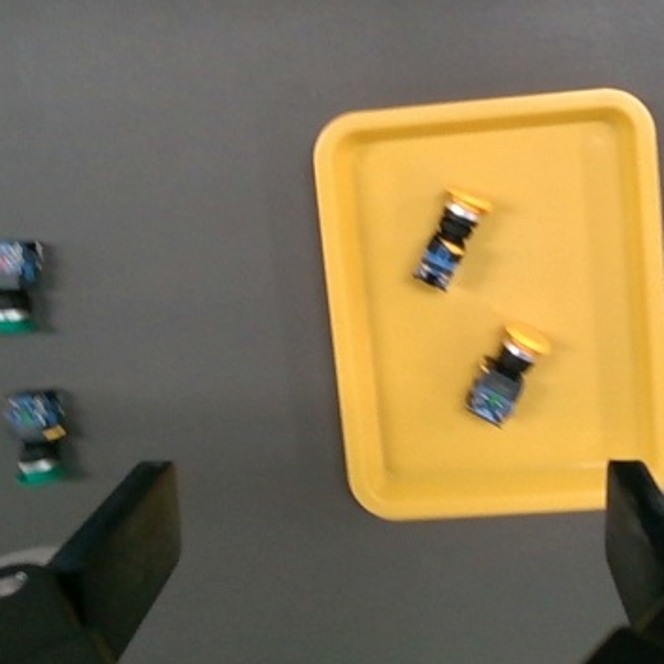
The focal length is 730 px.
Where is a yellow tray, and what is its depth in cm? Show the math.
Location: (564, 255)
Edges: (480, 100), (518, 511)
Size in the image = √((518 − 480)² + (511 − 100)²) = 413 px
Real size ≈ 33.4 cm
Depth = focal length × real size ÷ size in the image = 730 × 33.4 ÷ 413 = 59.0 cm
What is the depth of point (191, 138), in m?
0.615
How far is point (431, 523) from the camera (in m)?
0.635
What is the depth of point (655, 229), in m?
0.575
